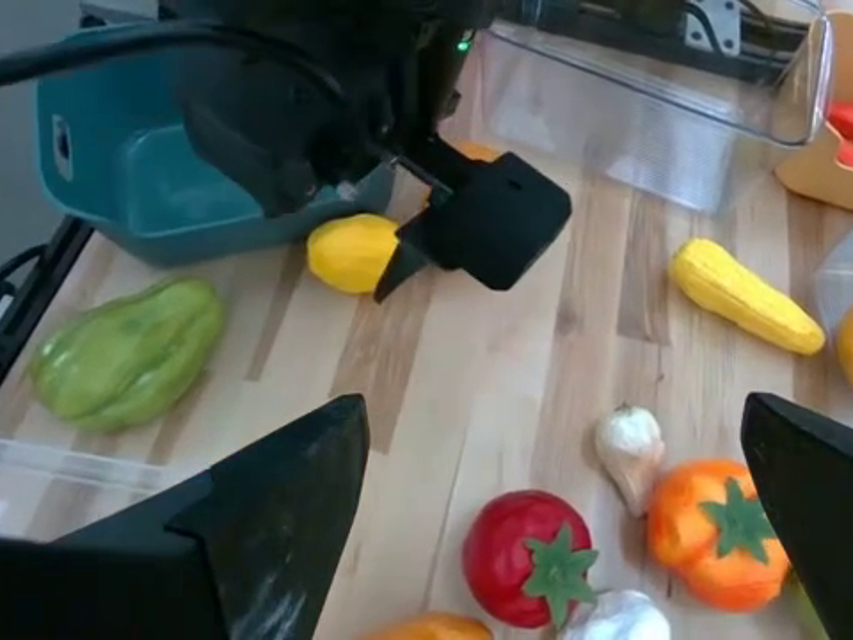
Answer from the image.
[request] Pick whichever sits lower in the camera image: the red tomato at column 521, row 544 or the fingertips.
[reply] the red tomato at column 521, row 544
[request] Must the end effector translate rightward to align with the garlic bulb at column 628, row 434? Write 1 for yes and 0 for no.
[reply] 1
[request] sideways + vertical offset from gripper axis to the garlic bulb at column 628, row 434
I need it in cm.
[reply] 6.2 centimeters right, 12.4 centimeters down
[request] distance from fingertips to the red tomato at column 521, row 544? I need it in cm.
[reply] 19.2 centimeters
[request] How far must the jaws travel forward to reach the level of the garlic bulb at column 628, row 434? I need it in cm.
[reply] 19.9 centimeters
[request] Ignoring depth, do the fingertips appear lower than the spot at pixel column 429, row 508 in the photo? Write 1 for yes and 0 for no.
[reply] 0
